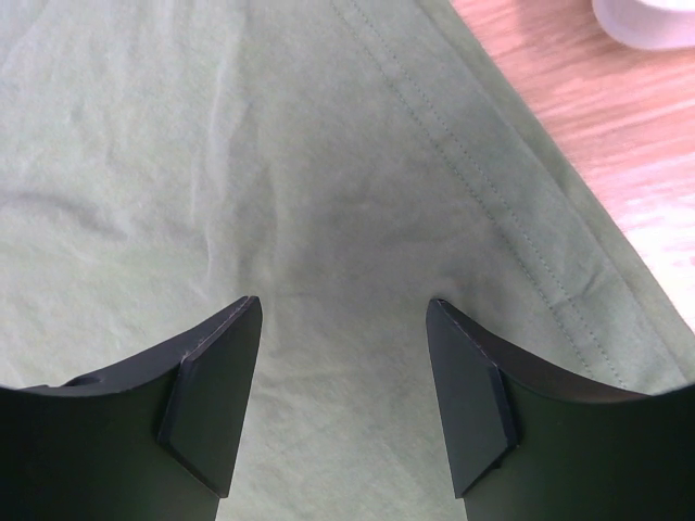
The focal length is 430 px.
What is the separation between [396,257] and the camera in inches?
6.11

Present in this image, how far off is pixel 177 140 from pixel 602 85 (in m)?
0.159

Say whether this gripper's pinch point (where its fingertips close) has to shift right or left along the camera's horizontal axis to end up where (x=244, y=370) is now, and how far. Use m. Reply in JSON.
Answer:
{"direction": "left", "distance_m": 0.030}

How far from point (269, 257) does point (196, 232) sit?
0.121 feet

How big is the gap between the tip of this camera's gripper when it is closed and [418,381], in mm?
40

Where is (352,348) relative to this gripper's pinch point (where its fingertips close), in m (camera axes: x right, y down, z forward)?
(0.004, 0.016, 0.015)

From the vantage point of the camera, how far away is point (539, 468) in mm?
65

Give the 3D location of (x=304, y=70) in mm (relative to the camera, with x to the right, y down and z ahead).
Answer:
(-17, -71, 158)

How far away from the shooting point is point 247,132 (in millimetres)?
169

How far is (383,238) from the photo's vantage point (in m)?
0.156

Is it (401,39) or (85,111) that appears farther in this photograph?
(85,111)

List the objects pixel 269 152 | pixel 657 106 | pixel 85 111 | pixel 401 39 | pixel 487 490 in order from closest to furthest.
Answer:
pixel 487 490
pixel 657 106
pixel 401 39
pixel 269 152
pixel 85 111

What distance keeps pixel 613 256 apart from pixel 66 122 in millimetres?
235

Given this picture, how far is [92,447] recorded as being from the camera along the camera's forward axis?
5.7cm

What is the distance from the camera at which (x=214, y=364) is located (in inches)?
4.04

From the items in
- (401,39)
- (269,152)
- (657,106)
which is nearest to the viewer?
(657,106)

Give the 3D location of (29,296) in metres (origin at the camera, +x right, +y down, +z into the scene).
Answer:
(-0.167, 0.019, 0.220)

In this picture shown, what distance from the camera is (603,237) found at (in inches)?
5.24

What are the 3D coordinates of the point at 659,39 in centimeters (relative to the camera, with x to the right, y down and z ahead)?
(7.7, -5.5, 10.5)

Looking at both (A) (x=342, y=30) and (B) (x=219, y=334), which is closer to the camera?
(B) (x=219, y=334)

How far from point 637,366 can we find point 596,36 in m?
0.103

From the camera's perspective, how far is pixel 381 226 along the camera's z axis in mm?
156

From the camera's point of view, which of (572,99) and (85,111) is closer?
(572,99)

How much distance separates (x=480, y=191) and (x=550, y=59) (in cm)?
4.6

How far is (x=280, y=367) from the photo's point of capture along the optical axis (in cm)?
17.6

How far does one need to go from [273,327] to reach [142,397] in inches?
4.20

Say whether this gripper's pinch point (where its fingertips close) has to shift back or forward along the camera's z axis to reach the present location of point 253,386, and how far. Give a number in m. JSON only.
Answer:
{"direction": "forward", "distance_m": 0.032}
